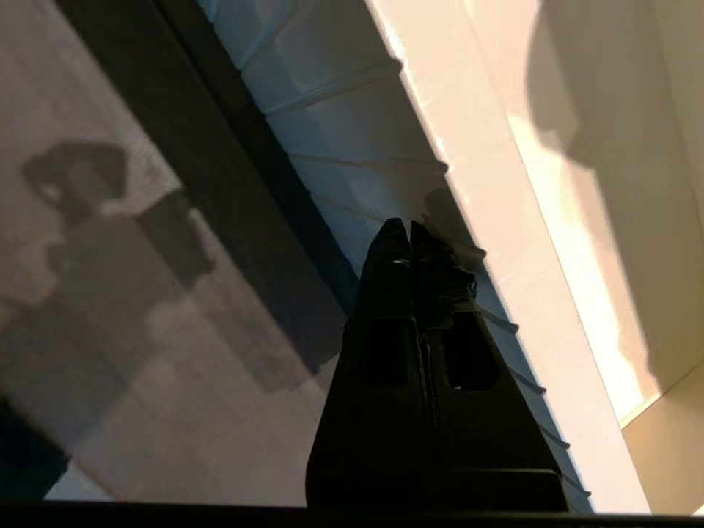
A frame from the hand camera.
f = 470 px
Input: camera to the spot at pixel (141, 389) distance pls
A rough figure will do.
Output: 48 centimeters.
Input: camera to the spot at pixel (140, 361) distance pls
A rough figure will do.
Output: 47 centimeters.
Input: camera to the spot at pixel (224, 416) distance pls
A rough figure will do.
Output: 51 centimeters.
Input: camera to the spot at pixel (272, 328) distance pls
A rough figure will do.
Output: 51 centimeters.
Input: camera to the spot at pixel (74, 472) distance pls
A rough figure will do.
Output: 48 centimeters.
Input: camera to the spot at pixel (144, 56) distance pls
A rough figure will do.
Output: 42 centimeters.
